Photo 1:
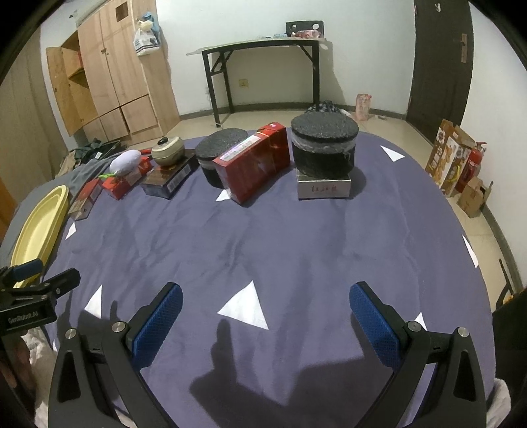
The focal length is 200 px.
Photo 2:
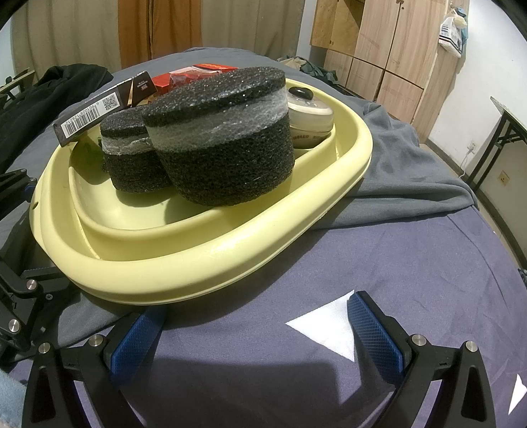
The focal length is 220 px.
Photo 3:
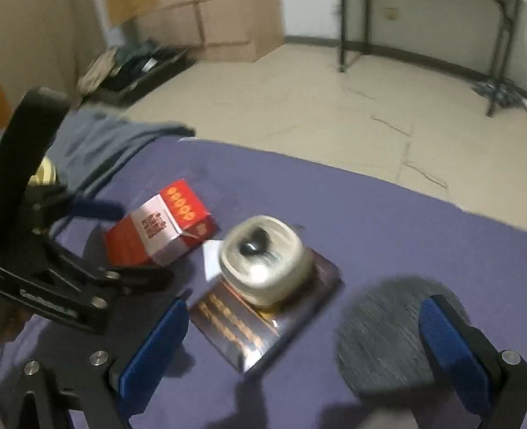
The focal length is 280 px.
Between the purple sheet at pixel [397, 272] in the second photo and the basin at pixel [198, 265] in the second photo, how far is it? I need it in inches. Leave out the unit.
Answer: 5.4
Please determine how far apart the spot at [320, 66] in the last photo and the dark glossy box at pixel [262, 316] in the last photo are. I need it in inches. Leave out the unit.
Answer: 59.2
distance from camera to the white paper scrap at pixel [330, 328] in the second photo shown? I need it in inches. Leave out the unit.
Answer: 4.2
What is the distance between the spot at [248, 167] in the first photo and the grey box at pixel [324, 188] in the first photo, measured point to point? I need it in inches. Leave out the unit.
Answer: 3.0
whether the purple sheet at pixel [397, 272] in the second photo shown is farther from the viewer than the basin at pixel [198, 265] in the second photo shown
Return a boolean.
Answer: True
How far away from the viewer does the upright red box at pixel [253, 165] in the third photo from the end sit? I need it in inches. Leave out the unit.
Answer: 7.6
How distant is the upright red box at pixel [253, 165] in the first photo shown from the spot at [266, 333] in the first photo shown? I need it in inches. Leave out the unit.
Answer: 6.0
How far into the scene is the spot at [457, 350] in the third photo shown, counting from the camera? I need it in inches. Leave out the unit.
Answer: 2.5
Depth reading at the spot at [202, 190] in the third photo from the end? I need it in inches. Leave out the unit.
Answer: 9.2
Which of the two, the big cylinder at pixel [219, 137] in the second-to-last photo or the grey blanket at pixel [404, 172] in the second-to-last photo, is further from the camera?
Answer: grey blanket
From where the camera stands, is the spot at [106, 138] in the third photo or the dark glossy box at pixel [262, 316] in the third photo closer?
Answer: dark glossy box at pixel [262, 316] in the third photo
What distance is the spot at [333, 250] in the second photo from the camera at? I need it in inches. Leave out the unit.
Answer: 5.5
